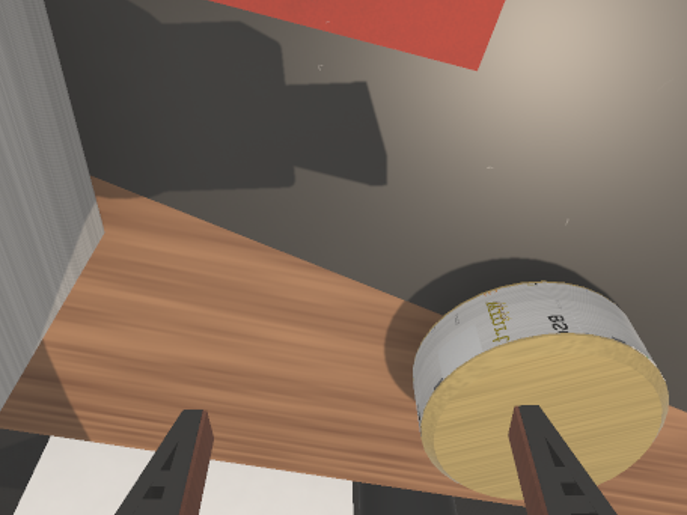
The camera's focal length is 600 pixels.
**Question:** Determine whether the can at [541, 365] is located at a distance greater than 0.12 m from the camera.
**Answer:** Yes

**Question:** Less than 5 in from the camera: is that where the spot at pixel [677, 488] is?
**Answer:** No

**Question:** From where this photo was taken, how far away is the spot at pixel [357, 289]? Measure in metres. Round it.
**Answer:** Looks like 0.22 m.

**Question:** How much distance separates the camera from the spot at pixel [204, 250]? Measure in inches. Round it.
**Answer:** Maybe 8 in.

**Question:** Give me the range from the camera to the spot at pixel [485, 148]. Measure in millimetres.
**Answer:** 184 mm or so.

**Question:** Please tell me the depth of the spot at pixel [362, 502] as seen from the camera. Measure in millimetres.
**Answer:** Roughly 562 mm.

